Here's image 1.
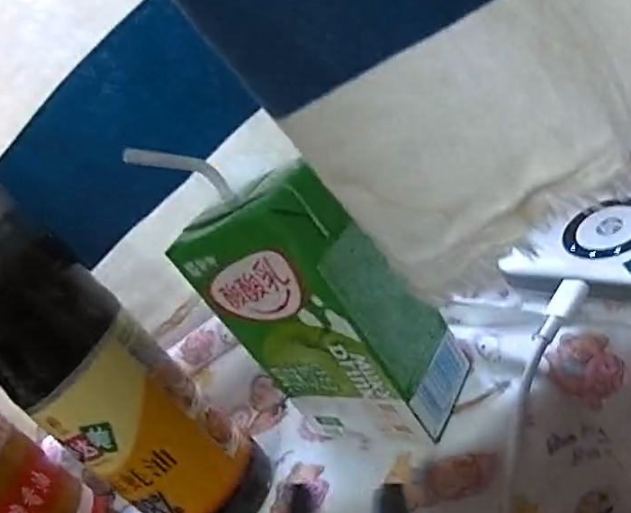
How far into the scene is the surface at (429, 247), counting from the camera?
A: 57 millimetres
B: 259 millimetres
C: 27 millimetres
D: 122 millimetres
D
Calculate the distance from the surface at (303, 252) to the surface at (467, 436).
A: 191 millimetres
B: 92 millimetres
B
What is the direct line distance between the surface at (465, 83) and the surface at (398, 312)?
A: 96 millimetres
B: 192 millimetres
A
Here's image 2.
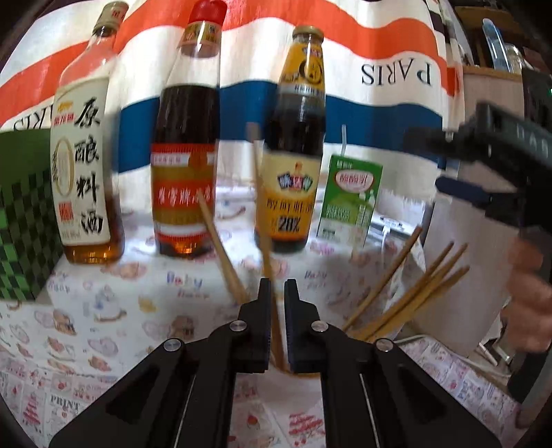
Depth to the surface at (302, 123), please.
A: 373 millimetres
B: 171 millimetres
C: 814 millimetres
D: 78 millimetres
B
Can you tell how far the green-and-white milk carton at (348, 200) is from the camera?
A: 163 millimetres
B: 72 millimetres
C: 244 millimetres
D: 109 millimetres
C
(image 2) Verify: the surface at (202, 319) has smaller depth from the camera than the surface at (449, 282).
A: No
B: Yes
A
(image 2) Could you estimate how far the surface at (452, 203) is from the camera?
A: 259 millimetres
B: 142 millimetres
A
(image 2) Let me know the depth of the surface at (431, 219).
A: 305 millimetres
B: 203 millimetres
A
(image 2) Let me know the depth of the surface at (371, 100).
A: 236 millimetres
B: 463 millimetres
A
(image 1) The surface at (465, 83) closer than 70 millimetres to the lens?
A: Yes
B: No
B
